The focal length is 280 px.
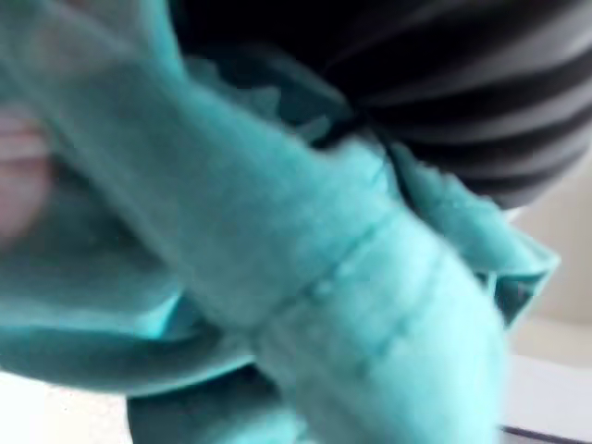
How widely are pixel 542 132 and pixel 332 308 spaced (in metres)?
0.056

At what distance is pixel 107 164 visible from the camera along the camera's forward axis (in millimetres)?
43

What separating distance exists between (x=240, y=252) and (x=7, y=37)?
0.160ft

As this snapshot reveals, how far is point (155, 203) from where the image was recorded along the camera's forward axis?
42 mm

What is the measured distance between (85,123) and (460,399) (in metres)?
0.068

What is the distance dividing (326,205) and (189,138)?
0.022 metres

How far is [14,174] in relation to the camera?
4.7cm

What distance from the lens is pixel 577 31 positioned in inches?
1.87

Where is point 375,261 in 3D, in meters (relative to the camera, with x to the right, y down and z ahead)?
(0.010, 0.004, 0.041)

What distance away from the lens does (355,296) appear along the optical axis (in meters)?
0.039

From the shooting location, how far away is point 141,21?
0.041 meters

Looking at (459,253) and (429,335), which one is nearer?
(429,335)

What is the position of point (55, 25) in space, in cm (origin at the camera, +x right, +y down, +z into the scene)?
(-3.7, -3.0, 4.1)

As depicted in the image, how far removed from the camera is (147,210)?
43 mm

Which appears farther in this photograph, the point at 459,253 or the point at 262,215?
the point at 459,253

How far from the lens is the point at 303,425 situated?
0.171ft

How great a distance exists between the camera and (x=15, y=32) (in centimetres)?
4.1

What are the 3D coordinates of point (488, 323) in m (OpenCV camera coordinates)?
(0.031, 0.015, 0.047)

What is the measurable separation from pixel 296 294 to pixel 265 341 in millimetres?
10
